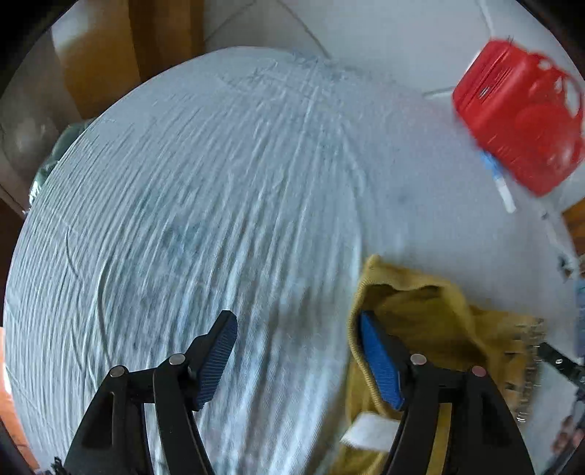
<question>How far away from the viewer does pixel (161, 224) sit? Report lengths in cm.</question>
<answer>14.1 centimetres</answer>
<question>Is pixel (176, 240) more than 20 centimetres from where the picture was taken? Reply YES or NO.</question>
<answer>NO</answer>
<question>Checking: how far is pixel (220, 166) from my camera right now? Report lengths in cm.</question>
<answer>16.5 centimetres</answer>
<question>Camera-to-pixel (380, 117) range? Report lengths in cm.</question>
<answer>22.9 centimetres</answer>
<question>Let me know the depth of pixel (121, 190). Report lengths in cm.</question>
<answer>14.5 centimetres</answer>
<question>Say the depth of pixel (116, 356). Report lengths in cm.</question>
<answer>10.4 centimetres</answer>
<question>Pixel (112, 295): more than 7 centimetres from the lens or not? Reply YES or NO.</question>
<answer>YES</answer>
